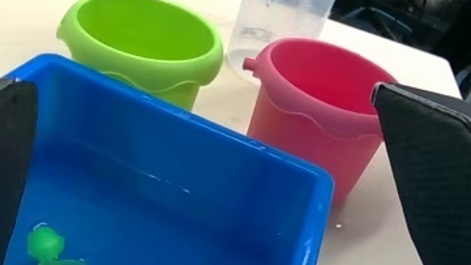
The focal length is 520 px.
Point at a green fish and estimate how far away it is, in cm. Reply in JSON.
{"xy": [46, 244], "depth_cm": 27.4}
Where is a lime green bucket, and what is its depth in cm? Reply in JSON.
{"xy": [145, 42], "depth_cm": 44.7}
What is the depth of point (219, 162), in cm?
32.1
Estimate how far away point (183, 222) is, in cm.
33.7
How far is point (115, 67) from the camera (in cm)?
34.7
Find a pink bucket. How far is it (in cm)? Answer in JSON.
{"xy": [313, 111], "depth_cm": 34.3}
